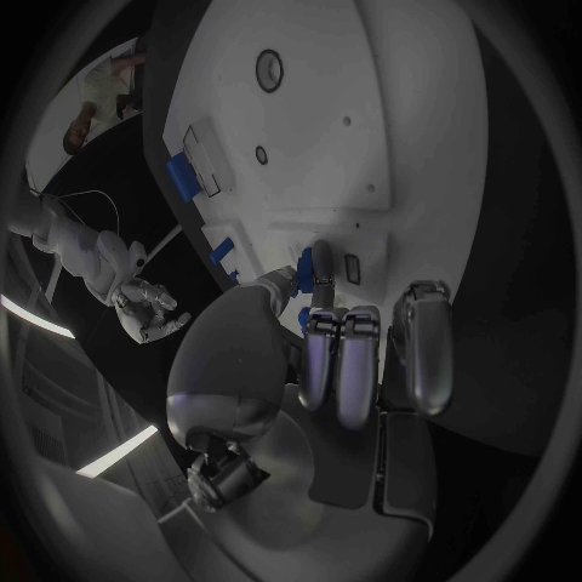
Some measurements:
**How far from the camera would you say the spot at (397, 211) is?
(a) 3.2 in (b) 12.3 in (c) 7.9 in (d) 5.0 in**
(a)

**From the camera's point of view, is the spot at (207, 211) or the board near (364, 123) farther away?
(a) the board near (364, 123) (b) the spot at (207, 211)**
(b)

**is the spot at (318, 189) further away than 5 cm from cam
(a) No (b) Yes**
(b)

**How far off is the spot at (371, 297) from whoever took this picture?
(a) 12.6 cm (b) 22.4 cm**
(a)

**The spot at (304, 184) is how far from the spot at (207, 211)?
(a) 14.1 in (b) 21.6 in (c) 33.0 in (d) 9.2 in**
(d)

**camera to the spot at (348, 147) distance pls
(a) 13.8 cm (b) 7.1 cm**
(b)

